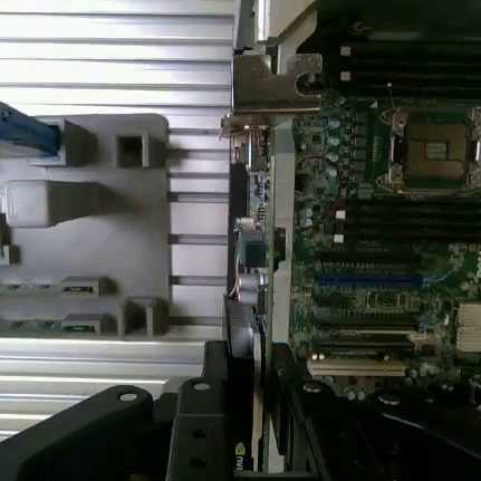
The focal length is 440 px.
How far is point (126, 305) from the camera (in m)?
0.392
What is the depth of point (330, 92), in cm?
37.9
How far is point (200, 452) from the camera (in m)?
0.080
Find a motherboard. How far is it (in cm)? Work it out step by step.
Pixel: (431, 275)
Opposite edges: (430, 45), (430, 384)
Size in pixels = 384 − 45 = 339 px
True size ≈ 30.4 cm
Distance from the camera = focal length × true size / size in pixels = 440 × 30.4 / 339 = 39.5 cm
